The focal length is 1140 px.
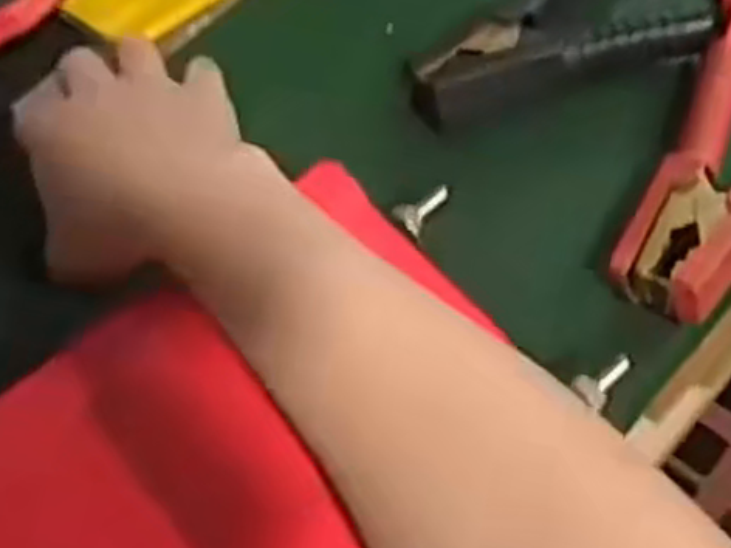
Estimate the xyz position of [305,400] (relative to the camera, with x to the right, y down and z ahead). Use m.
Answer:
(-0.019, 0.040, 0.362)

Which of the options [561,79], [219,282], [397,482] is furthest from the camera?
[561,79]

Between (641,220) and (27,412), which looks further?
(641,220)

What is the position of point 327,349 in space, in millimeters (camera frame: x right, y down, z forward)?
(-12, 24, 364)

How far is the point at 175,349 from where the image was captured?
16.73 inches

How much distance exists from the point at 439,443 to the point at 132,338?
0.451 feet

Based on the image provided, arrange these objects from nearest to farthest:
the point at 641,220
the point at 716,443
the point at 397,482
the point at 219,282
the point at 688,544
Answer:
the point at 688,544 < the point at 397,482 < the point at 219,282 < the point at 641,220 < the point at 716,443

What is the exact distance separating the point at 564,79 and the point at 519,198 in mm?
75

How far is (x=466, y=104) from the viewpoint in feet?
1.728

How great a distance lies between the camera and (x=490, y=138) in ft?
1.923

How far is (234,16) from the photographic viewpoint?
60.2 cm

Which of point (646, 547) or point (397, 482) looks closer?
point (646, 547)

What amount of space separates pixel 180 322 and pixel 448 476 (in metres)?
0.131

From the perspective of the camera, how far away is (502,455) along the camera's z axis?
1.123ft

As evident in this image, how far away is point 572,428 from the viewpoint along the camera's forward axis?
338 mm

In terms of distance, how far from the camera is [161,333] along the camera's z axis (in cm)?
42.7

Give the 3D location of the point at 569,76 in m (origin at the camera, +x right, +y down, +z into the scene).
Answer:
(0.095, -0.092, 0.530)

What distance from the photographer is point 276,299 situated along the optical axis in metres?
0.374

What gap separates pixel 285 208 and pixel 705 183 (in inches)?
7.56

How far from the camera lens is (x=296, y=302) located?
1.213ft

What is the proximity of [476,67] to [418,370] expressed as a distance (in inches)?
8.41

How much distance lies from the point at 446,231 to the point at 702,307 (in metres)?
0.163

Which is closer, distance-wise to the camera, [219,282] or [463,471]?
[463,471]
